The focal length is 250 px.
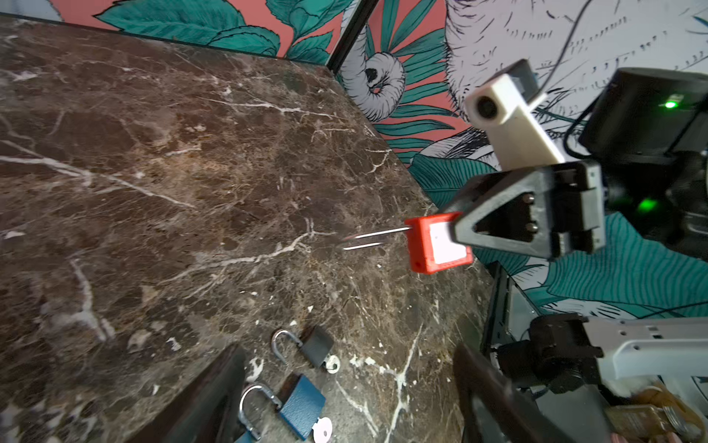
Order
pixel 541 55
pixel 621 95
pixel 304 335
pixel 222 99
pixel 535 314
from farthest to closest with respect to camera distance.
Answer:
pixel 535 314 > pixel 541 55 > pixel 222 99 > pixel 304 335 > pixel 621 95

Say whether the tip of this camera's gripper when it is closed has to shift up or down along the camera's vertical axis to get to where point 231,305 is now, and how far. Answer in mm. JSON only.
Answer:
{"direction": "down", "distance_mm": 38}

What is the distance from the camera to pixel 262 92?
474mm

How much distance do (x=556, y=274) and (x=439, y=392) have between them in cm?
49.4

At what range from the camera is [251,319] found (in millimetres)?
261

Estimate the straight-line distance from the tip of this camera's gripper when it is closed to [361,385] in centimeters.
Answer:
24.3

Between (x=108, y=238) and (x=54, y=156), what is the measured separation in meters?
0.09

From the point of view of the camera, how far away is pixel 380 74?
2.345 feet

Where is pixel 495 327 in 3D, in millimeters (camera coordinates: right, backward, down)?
(303, -503, 216)

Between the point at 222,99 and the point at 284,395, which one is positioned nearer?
the point at 284,395

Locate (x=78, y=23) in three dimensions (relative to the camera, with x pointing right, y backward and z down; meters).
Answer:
(-0.377, -0.347, -0.250)

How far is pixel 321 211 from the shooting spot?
403 mm

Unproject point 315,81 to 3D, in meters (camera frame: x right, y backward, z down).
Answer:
(-0.079, -0.624, -0.310)

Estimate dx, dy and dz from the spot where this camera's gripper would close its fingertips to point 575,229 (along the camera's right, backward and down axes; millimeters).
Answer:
(169, -88, -40)

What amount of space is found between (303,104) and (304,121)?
0.181 ft

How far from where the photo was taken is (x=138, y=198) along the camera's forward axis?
25.9 centimetres

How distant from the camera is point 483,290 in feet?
1.88

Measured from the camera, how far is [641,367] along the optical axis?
0.31 metres

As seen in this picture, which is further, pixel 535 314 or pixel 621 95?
pixel 535 314

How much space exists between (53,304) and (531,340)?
0.56 metres

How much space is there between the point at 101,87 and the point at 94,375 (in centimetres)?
29.8

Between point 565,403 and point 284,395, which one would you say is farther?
point 565,403

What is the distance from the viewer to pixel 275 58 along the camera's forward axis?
0.62 metres

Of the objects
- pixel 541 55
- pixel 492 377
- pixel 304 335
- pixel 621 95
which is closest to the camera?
pixel 492 377

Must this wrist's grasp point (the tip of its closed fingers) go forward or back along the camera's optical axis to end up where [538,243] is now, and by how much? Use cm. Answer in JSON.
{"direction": "forward", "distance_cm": 9.3}

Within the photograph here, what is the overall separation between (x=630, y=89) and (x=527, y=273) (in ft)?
1.93

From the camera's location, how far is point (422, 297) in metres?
0.44
